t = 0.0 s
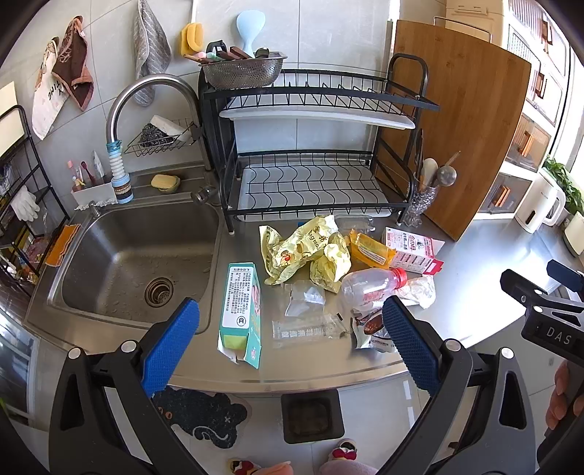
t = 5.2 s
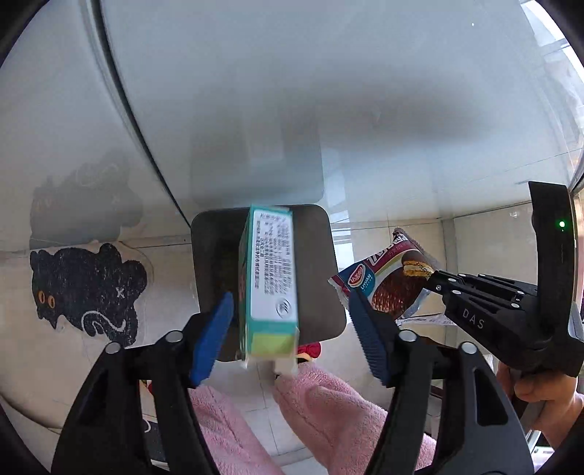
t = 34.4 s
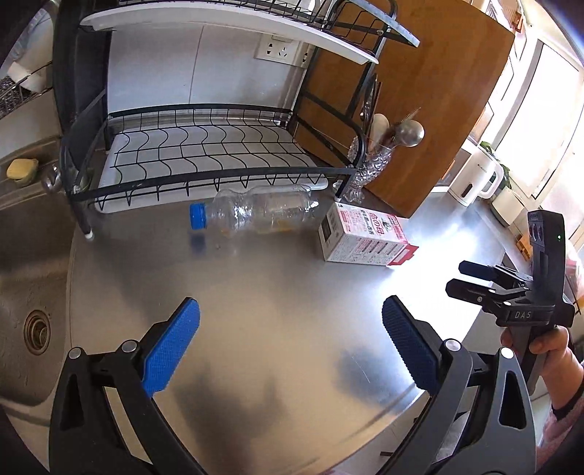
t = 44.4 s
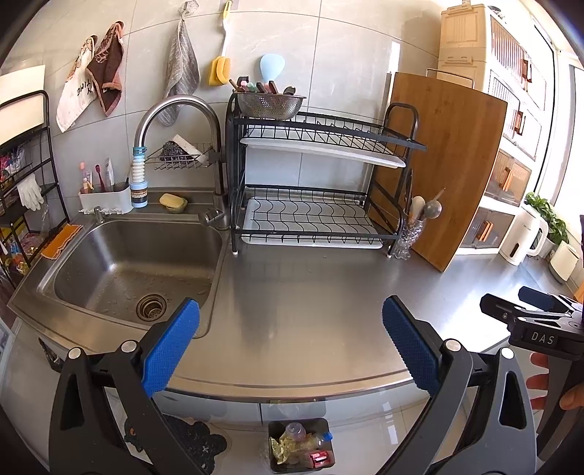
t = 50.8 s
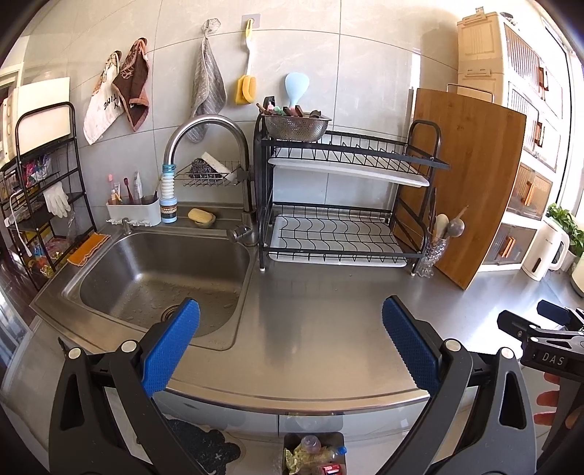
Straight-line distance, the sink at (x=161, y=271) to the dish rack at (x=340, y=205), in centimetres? around 71 centimetres
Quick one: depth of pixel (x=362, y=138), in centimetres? around 60 centimetres
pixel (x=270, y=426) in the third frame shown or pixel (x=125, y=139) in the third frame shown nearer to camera pixel (x=270, y=426) in the third frame shown
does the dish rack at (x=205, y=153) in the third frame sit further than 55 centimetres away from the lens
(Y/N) N
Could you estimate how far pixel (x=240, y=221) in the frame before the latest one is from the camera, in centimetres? around 62 centimetres
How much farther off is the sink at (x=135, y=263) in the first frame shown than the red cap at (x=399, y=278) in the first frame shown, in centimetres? around 32 centimetres
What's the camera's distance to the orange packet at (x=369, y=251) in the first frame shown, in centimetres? around 39 centimetres
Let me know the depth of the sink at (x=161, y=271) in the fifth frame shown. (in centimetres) around 77 centimetres
